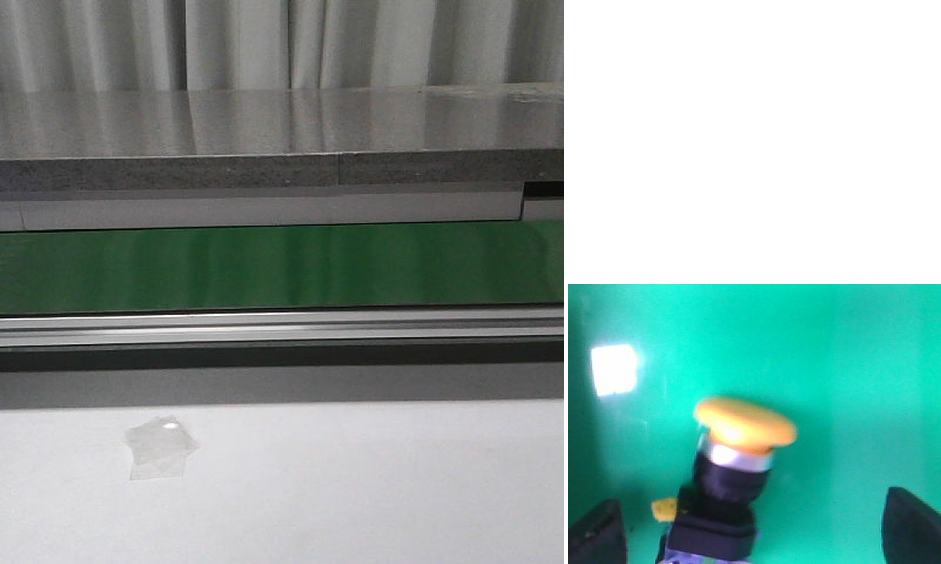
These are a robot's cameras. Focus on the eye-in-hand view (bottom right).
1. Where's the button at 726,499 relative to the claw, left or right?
Left.
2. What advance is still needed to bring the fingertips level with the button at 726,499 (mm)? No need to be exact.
35 millimetres.
